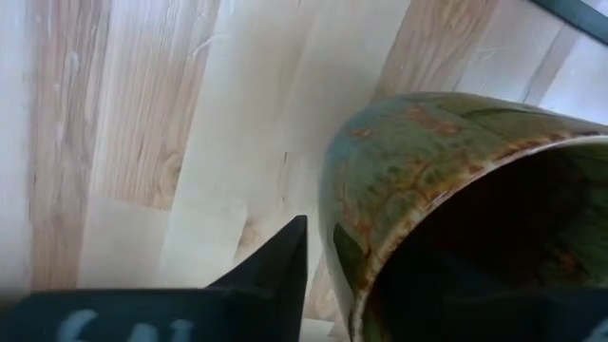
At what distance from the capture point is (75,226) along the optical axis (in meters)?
0.178

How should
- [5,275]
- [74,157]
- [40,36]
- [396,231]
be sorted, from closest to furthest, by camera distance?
1. [396,231]
2. [40,36]
3. [74,157]
4. [5,275]

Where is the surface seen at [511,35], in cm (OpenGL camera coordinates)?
(11.7, 7.9, -17.5)

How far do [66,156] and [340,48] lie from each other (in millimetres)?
156

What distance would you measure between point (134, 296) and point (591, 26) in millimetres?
257

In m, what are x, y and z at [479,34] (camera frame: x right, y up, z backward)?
(0.097, 0.078, -0.171)

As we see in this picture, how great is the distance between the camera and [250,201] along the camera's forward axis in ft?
0.625

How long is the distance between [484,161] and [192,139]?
0.145 m

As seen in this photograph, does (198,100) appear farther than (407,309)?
Yes

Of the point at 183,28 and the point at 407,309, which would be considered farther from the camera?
the point at 183,28

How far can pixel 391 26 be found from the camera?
0.163 m

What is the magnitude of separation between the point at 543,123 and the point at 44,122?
0.208 m

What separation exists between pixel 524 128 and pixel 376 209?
41 millimetres

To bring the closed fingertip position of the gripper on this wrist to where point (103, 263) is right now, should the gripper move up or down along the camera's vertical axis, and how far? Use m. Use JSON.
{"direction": "down", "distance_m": 0.037}

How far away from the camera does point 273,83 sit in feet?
0.540

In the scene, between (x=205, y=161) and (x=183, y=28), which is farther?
(x=205, y=161)

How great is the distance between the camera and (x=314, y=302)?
0.233 metres

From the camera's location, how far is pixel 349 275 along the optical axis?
0.081m

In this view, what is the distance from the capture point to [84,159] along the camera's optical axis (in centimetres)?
16.4

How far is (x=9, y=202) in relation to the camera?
0.166 metres

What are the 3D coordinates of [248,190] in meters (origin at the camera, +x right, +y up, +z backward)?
(-0.036, -0.010, -0.187)

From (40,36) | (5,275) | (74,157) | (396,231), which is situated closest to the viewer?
(396,231)

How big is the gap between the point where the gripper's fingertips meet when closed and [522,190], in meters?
0.083

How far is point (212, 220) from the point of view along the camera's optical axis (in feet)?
0.628

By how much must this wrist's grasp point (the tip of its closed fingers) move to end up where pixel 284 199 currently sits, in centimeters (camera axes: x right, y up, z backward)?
(-2.4, 0.3, -8.4)

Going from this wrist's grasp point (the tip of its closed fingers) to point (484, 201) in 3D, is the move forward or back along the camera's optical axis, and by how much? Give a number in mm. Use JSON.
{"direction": "forward", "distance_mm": 32}

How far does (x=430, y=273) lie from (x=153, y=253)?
7.13 inches
